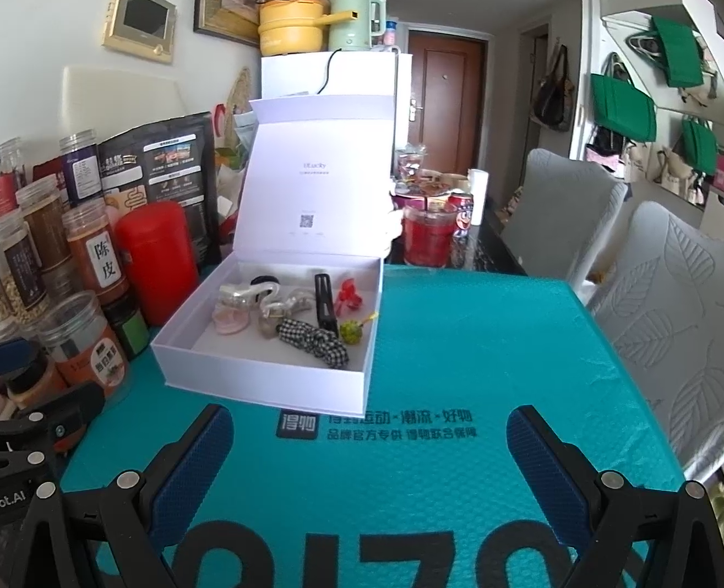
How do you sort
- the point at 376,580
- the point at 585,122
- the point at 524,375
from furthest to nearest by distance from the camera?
1. the point at 585,122
2. the point at 524,375
3. the point at 376,580

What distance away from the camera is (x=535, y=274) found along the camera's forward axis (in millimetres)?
816

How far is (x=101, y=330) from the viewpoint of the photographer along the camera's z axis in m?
0.27

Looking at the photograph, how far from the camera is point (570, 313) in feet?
1.37

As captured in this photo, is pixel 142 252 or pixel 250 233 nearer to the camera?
pixel 142 252

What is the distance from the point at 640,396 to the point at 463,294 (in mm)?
283

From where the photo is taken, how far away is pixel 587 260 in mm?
673

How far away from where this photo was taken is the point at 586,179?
70.9cm

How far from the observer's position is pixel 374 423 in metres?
0.29

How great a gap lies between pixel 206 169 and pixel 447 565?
1.892 ft

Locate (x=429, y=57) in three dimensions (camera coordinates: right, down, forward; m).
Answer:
(0.736, -2.689, 3.112)

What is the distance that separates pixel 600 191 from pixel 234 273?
2.624 feet

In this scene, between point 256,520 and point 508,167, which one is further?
point 508,167

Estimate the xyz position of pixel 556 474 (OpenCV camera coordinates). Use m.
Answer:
(0.051, 0.047, 0.069)

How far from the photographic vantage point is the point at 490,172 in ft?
11.10

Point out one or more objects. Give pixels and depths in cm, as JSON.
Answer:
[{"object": "red drink cup", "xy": [428, 238], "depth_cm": 51.7}, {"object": "red canister", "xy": [157, 257], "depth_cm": 36.0}, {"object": "white box", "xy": [267, 377], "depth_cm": 28.7}, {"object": "red flower clip", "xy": [349, 293], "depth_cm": 41.5}, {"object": "green-tipped pin", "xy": [351, 331], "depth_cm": 36.9}, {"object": "checked scrunchie", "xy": [317, 342], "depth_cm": 35.1}]

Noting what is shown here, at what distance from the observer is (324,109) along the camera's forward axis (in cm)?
46.0

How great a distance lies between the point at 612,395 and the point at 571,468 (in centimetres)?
32.9
